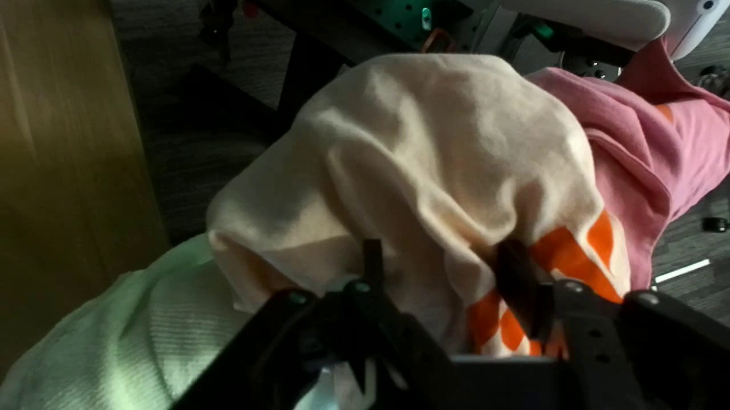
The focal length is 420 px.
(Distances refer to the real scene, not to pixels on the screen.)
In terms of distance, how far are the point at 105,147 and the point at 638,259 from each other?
53.2 cm

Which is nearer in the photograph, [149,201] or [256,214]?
[256,214]

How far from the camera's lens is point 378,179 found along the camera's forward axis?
148 millimetres

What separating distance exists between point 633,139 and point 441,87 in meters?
0.14

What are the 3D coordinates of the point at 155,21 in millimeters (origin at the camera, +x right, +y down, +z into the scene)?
(-589, -519, 1170)

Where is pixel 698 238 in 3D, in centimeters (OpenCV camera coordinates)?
(136.0, 12.8, 171.6)

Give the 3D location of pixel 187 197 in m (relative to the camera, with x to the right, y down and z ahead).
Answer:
(-0.500, -0.028, 1.169)

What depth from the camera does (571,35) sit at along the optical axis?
0.37 meters

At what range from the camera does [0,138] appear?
0.42 m

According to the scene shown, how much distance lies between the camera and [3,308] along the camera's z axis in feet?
0.96

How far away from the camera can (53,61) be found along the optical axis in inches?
18.83

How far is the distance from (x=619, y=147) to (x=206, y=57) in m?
1.21

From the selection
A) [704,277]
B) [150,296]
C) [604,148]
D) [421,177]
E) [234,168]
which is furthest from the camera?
[704,277]

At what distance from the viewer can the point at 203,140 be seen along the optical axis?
3.892 ft

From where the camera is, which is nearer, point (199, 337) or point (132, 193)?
point (199, 337)

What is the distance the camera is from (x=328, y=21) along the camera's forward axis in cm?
44.0

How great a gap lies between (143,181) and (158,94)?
78.2cm

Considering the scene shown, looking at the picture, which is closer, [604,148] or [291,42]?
[604,148]

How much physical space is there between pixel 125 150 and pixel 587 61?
1.703 feet

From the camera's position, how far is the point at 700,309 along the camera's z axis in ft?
5.59

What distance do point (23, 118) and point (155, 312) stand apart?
0.43 m

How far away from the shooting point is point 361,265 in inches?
6.22

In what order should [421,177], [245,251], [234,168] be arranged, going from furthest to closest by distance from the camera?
1. [234,168]
2. [245,251]
3. [421,177]
